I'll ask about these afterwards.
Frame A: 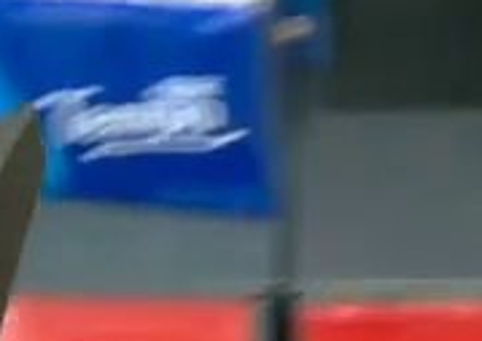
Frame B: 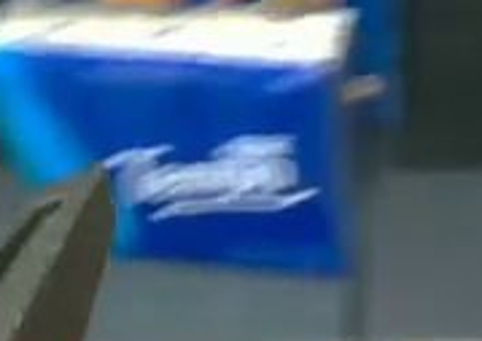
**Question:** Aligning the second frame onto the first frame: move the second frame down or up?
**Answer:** up

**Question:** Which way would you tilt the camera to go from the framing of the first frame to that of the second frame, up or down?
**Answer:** up

